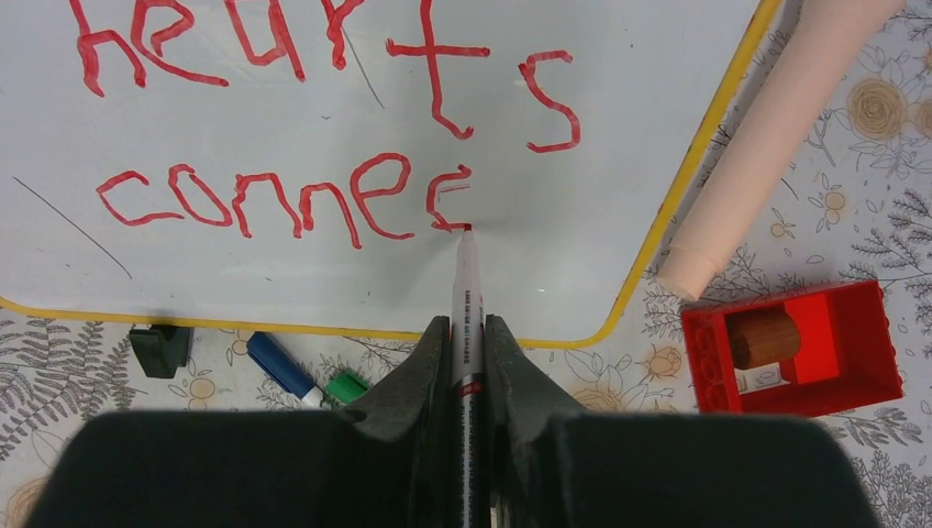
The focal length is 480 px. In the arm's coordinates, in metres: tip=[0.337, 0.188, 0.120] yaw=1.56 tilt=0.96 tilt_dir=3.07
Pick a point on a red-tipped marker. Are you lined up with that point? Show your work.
Red-tipped marker: pixel (466, 275)
Spot straight below the gripper: (468, 327)
Gap right in the picture ≈ 0.000 m
Gap up in the picture ≈ 0.016 m
Picture right, in the arm's axes = (cos(yaw), sin(yaw)) = (cos(1.56), sin(1.56)) = (0.011, 1.000)
Picture up, in the arm's axes = (-sin(yaw), cos(yaw)) = (-1.000, 0.011)
Move = gap right * picture right + gap up * picture up = 0.000 * (0.011, 1.000) + 0.016 * (-1.000, 0.011) = (-0.016, 0.000) m
Target = tip + move = (0.337, 0.188) + (-0.016, 0.000) = (0.321, 0.188) m
Distance to move = sqrt((-0.016)^2 + 0.000^2) = 0.016 m
Lined up (within 0.02 m)? 0.016 < 0.02, so yes
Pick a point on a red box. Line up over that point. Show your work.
Red box: pixel (791, 347)
Spot straight below the gripper: (468, 327)
Gap right in the picture ≈ 0.175 m
Gap up in the picture ≈ -0.016 m
Picture right, in the arm's axes = (cos(yaw), sin(yaw)) = (cos(1.56), sin(1.56)) = (0.011, 1.000)
Picture up, in the arm's axes = (-sin(yaw), cos(yaw)) = (-1.000, 0.011)
Move = gap right * picture right + gap up * picture up = 0.175 * (0.011, 1.000) + (-0.016) * (-1.000, 0.011) = (0.018, 0.175) m
Target = tip + move = (0.337, 0.188) + (0.018, 0.175) = (0.355, 0.363) m
Distance to move = sqrt(0.018^2 + 0.175^2) = 0.176 m
Already lined up (within 0.02 m)? 0.176 >= 0.02, so no
